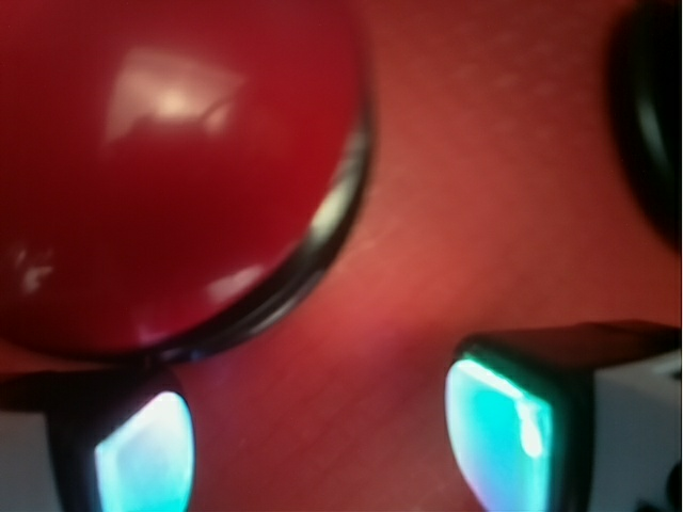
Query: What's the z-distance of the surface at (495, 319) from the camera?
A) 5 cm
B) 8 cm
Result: B)
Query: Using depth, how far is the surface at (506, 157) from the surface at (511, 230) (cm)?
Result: 2 cm
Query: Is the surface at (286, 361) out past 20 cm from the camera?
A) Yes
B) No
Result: B)
